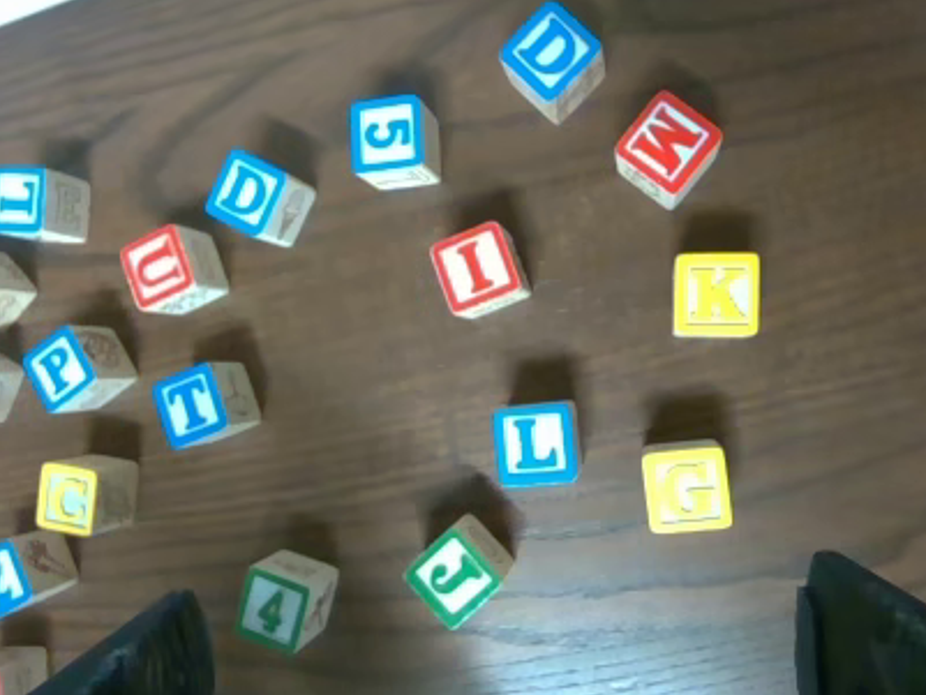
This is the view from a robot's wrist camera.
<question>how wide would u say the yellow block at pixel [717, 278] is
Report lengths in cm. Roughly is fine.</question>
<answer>Around 3 cm</answer>
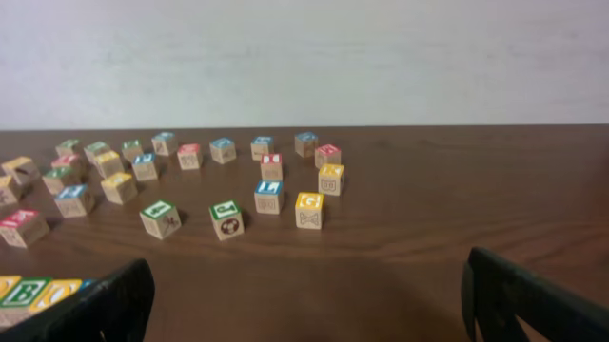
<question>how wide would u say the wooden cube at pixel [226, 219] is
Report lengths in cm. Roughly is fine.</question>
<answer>Around 3 cm</answer>
